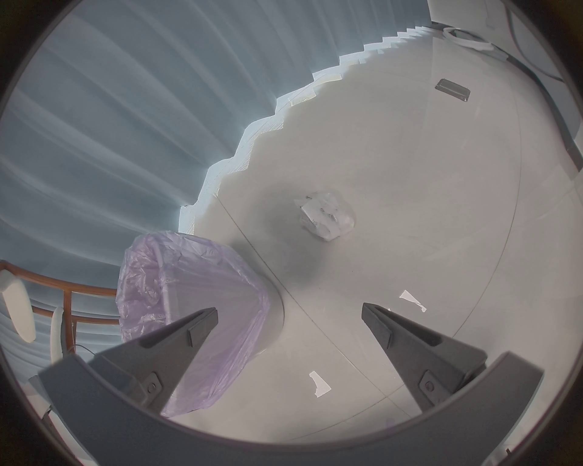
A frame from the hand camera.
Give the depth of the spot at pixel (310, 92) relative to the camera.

Close to 483 millimetres.

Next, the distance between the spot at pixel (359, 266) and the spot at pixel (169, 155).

~597 millimetres

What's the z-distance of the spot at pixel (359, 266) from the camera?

268 millimetres from the camera.

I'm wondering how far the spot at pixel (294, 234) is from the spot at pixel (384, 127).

That's roughly 358 millimetres.

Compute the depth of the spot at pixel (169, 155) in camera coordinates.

It's roughly 382 millimetres from the lens.

